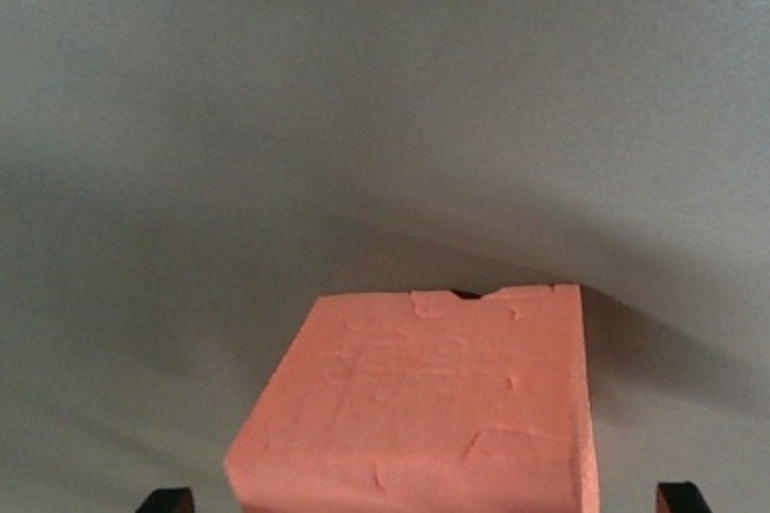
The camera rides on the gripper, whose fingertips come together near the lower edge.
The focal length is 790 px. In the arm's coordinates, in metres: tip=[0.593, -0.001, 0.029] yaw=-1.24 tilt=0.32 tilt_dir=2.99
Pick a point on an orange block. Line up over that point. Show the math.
Orange block: pixel (433, 509)
Spot straight below the gripper: (428, 501)
Error right in the picture ≈ 0.008 m
Error up in the picture ≈ 0.027 m
Picture right, in the arm's axes = (cos(yaw), sin(yaw)) = (cos(-1.24), sin(-1.24)) = (0.325, -0.946)
Picture up, in the arm's axes = (-sin(yaw), cos(yaw)) = (0.946, 0.325)
Move = error right · picture right + error up · picture up = 0.008 · (0.325, -0.946) + 0.027 · (0.946, 0.325) = (0.028, 0.001) m
Target = tip + move = (0.593, -0.001) + (0.028, 0.001) = (0.621, 0.000) m
Distance to move = √(0.028² + 0.001²) = 0.028 m
Already lined up (within 0.02 m)? 0.028 ≥ 0.02, so no
